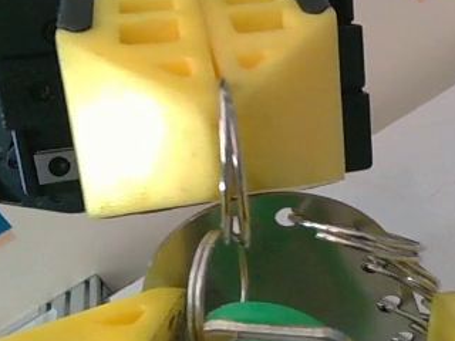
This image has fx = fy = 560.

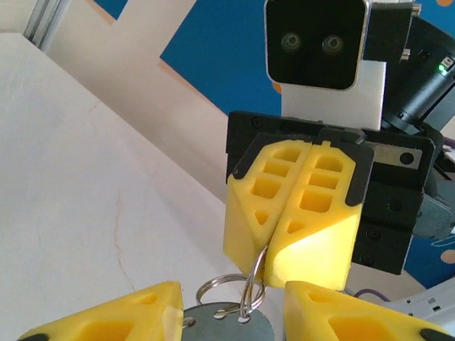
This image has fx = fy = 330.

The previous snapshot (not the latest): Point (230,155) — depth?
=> 0.079 m
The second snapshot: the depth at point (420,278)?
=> 0.719 m
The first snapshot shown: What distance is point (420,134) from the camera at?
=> 0.721 m
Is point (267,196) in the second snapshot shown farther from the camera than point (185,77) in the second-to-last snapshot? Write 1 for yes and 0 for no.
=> 1
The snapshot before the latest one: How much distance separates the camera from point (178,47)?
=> 0.093 m
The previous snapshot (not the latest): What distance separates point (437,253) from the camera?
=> 0.540 m
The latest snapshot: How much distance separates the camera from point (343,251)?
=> 0.113 m
